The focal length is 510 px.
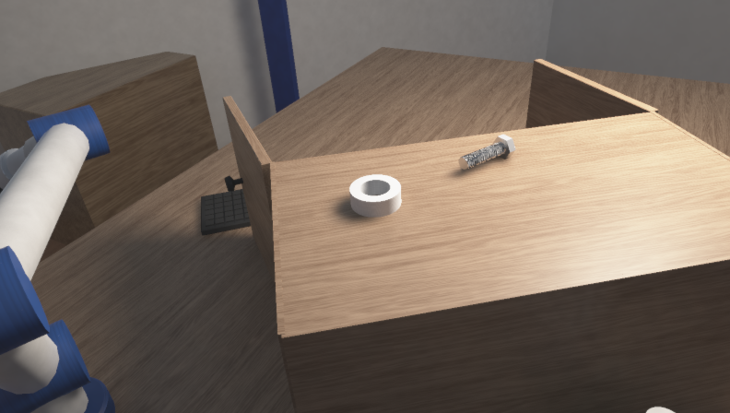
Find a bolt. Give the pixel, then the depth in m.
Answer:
(488, 153), 0.588 m

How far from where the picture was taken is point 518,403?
19.76 inches

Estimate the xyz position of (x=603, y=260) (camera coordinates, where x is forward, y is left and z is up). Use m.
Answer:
(0.449, -0.209, -0.047)

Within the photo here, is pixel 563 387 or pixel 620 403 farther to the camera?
pixel 620 403

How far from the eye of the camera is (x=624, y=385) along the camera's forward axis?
0.519 metres

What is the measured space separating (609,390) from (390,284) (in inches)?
10.49

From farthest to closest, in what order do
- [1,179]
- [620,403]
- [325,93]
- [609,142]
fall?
1. [325,93]
2. [1,179]
3. [609,142]
4. [620,403]

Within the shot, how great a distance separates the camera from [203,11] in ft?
8.687

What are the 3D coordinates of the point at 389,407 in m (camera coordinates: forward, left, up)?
(0.469, -0.022, -0.183)

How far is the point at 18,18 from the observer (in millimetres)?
2251

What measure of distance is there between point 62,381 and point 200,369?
185 mm

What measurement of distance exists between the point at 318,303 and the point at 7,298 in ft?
0.798

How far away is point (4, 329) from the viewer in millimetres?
410

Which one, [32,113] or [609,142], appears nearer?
[609,142]

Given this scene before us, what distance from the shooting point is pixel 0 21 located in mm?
2220

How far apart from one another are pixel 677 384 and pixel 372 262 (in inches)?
13.94

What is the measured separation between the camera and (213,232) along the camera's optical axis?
99.8cm

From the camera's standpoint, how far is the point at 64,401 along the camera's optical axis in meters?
0.611
